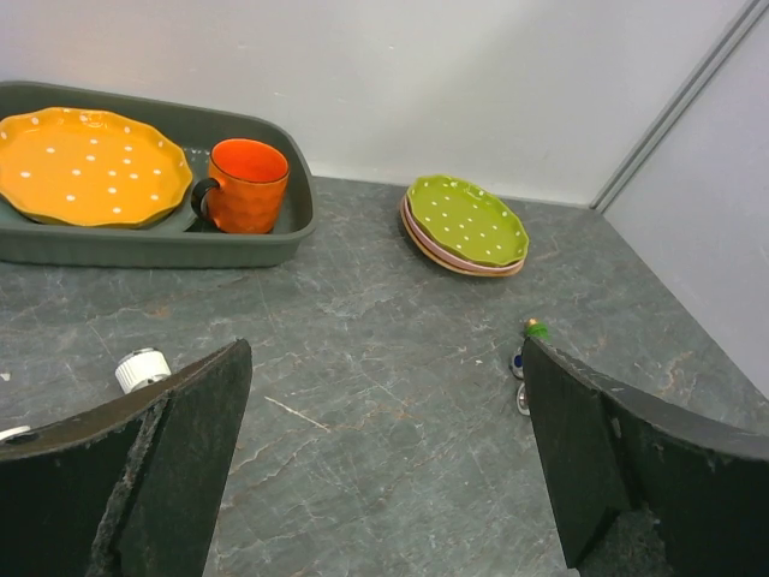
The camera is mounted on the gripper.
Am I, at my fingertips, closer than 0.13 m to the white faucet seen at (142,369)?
No
